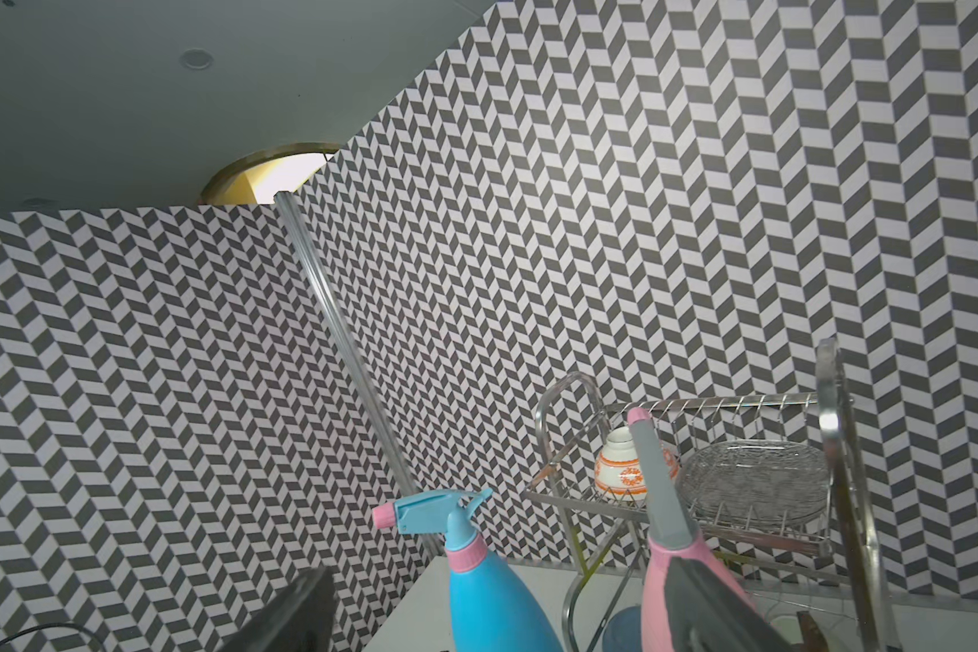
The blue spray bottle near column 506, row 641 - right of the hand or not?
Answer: yes
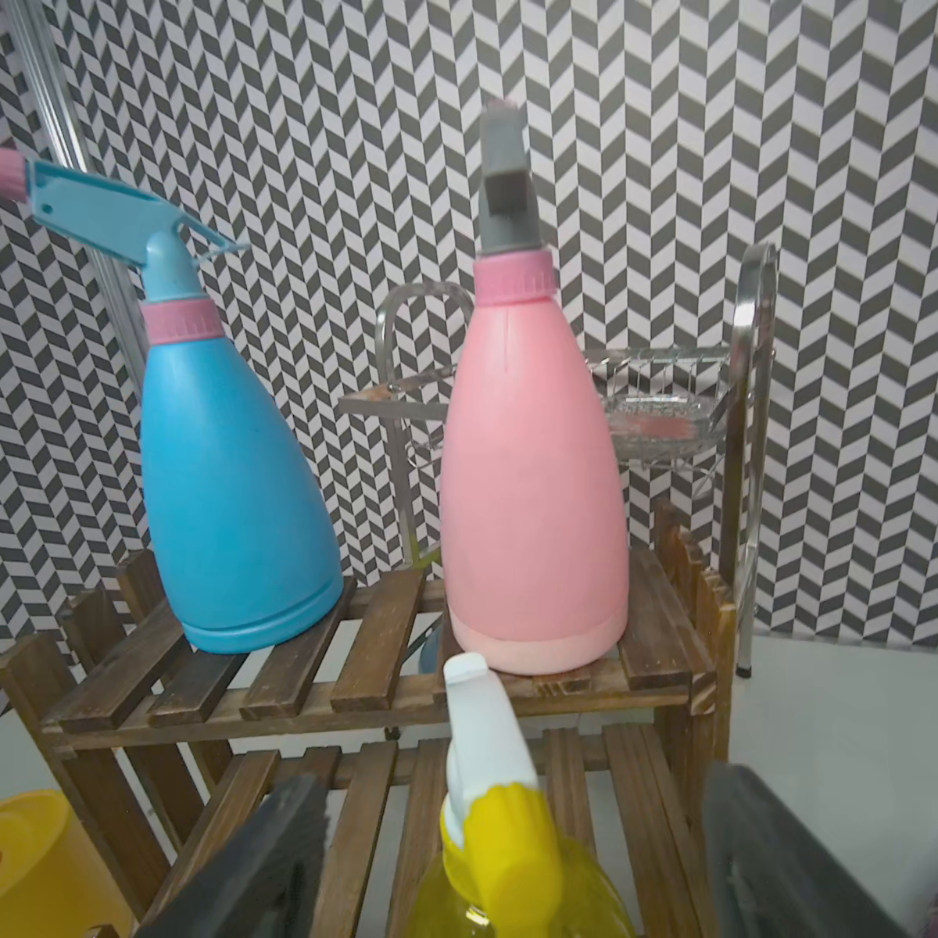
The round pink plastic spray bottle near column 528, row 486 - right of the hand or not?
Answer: yes
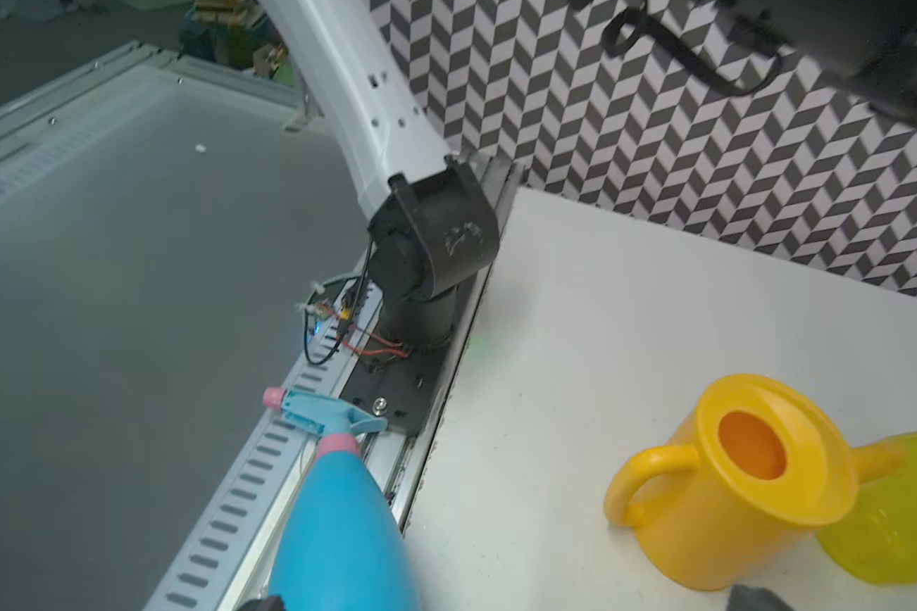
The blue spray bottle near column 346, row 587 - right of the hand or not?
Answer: no
